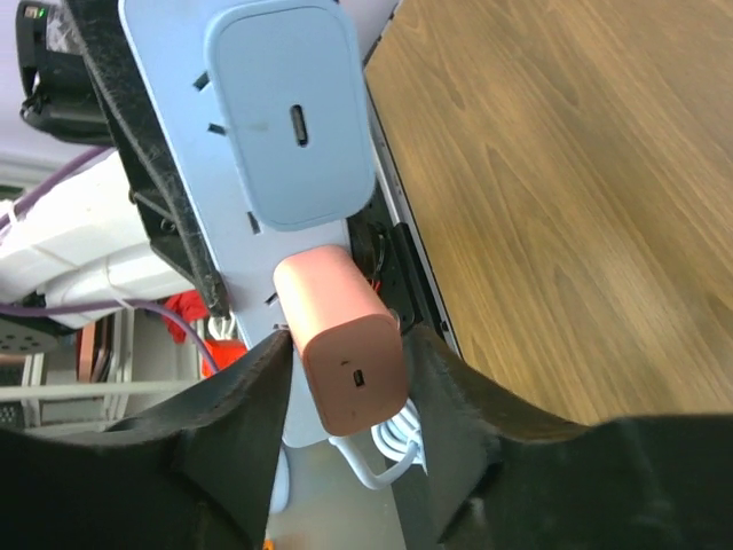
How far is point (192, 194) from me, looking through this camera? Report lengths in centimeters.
12.9
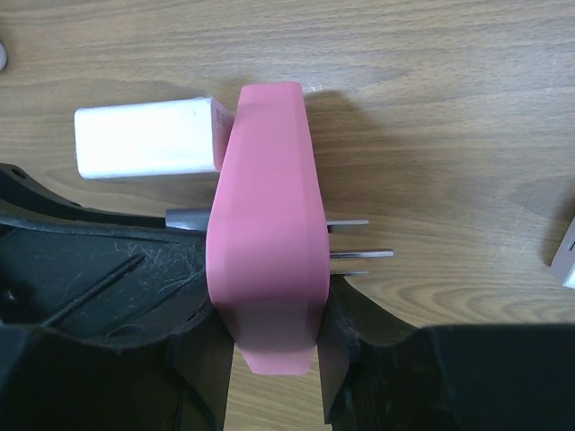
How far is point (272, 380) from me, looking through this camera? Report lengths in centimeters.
29.2
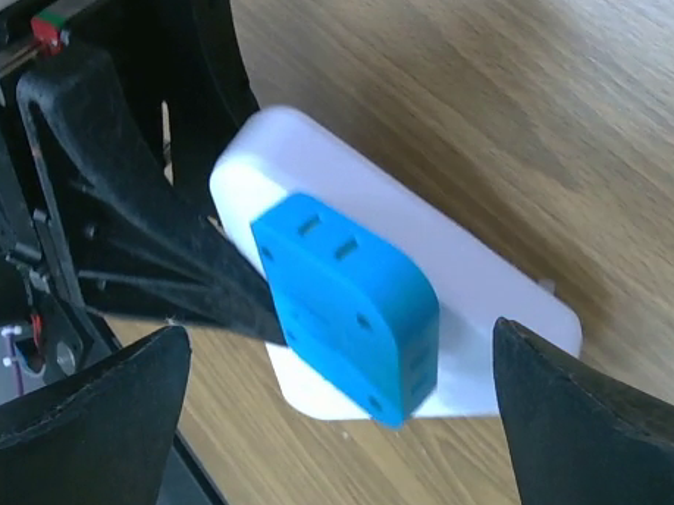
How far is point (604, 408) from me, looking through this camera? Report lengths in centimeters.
8.5
